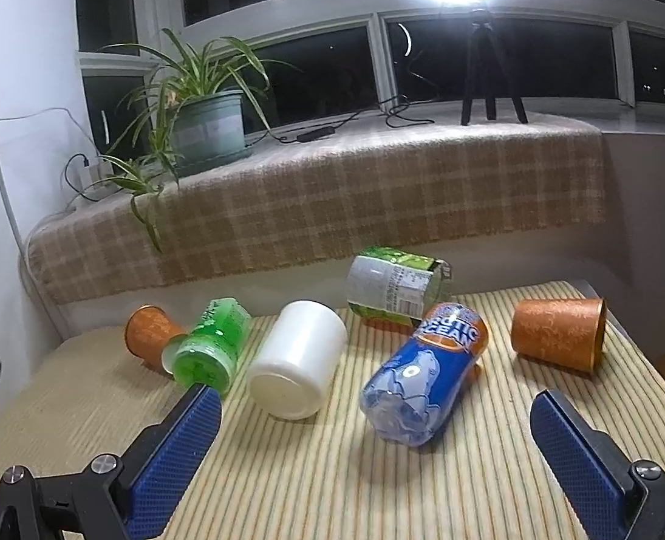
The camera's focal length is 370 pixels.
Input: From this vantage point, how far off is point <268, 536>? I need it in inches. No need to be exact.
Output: Roughly 8 inches.
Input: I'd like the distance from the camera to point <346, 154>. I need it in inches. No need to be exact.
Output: That's 16 inches.
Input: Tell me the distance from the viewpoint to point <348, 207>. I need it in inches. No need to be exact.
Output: 17 inches, roughly.
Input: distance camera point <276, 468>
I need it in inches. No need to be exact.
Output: It's about 11 inches away.
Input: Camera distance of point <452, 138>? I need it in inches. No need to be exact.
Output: About 16 inches from the camera.
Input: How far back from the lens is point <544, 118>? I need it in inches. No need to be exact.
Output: Point <544, 118> sits about 18 inches away.
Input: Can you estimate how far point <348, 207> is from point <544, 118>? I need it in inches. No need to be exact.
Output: About 13 inches apart.
